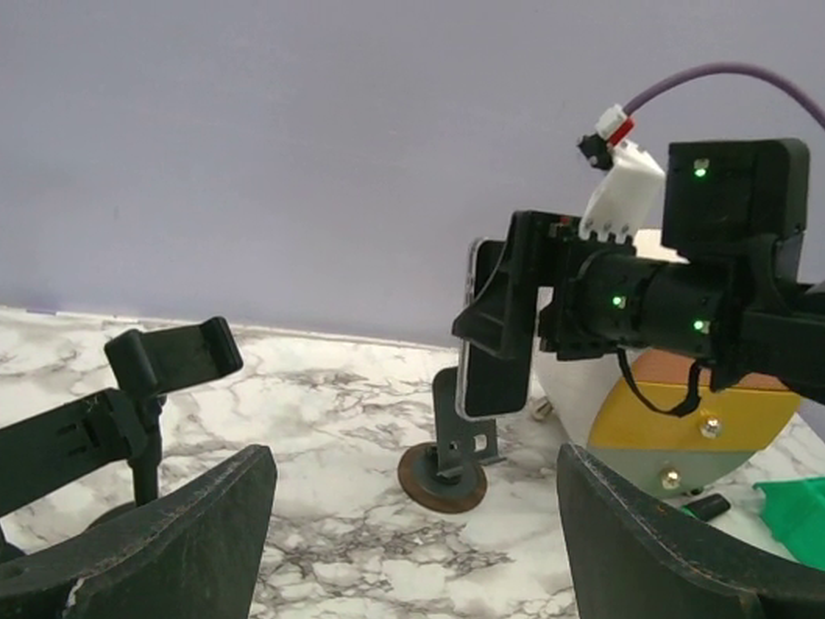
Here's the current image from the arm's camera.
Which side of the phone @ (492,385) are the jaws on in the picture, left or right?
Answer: left
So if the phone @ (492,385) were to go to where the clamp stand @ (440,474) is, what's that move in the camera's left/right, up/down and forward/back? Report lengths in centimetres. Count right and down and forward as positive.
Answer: -4, +9, +7
